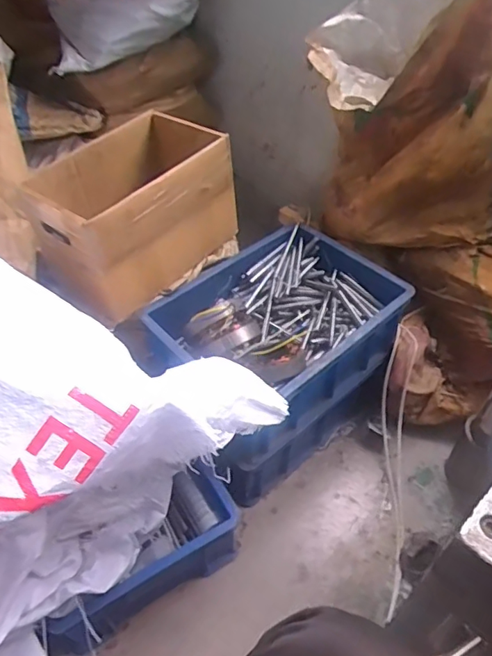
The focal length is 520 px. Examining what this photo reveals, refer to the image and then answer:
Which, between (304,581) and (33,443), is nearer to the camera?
(33,443)

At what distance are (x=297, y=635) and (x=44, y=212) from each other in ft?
2.234

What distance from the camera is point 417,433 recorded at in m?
1.057

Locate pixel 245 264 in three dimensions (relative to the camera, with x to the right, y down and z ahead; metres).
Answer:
(-0.001, -0.124, 1.018)

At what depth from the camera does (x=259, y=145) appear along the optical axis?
5.120ft

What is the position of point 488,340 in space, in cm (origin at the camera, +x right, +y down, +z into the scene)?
(44.6, 2.4, 95.8)

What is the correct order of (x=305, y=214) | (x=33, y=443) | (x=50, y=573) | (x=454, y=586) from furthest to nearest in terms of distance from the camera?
(x=305, y=214) > (x=50, y=573) > (x=454, y=586) > (x=33, y=443)

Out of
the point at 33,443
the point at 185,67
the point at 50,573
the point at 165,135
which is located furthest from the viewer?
the point at 185,67

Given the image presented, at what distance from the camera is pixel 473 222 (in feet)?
3.442

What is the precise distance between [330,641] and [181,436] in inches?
9.57

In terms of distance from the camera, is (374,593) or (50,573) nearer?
(50,573)

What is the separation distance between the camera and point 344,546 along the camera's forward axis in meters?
0.906

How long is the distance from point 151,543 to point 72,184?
0.625 m

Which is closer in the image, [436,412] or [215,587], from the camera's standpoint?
[215,587]

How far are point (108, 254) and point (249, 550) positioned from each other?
21.68 inches

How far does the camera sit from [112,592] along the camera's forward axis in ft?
2.320

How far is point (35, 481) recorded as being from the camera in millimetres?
459

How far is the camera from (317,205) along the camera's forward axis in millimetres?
1370

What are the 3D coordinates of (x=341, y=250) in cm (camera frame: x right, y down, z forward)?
(19.1, -15.5, 104.0)

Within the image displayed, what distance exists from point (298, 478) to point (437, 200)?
23.59 inches

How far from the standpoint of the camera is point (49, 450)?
1.543 ft

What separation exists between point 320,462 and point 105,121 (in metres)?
1.048

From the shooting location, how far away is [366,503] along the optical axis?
0.965 meters
